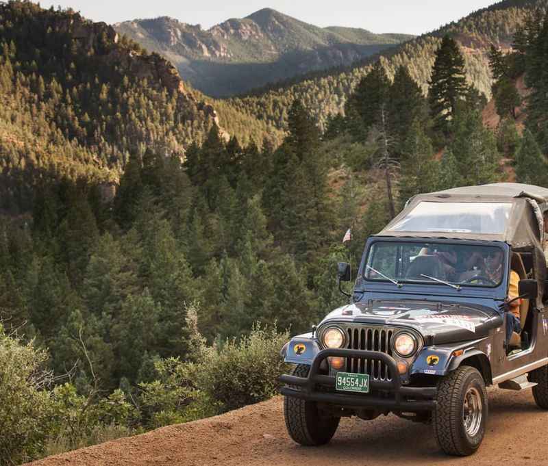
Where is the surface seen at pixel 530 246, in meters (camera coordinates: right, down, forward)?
(3.20, 0.17, 10.05)

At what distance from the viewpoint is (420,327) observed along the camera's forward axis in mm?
7840

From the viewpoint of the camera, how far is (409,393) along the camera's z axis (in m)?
7.59

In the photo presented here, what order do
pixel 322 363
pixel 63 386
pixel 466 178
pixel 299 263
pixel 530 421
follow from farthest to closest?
1. pixel 299 263
2. pixel 466 178
3. pixel 63 386
4. pixel 530 421
5. pixel 322 363

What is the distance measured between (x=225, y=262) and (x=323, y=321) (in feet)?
224

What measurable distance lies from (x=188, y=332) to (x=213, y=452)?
47478 millimetres

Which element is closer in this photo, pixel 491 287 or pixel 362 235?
pixel 491 287

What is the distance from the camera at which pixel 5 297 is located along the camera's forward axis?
2530 inches

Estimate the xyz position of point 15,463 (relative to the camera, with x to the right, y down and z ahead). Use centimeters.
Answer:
(-305, 272, 951)

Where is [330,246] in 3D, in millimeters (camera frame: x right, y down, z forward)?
(4900, 1188, 70000)

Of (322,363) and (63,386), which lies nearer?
(322,363)

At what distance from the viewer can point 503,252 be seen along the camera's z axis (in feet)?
30.3

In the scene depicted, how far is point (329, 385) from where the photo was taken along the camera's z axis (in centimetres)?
805

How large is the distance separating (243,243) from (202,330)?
55.1ft

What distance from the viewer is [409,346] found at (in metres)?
7.74

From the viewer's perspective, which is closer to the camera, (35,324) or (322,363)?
(322,363)

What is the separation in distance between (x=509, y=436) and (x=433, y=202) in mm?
3064

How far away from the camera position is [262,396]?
1333cm

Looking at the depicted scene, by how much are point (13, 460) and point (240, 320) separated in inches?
1842

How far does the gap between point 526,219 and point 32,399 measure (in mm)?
6561

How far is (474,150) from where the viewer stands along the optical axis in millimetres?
57781

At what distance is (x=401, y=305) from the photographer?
28.9 feet

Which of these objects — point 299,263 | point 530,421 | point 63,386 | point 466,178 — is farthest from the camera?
point 299,263
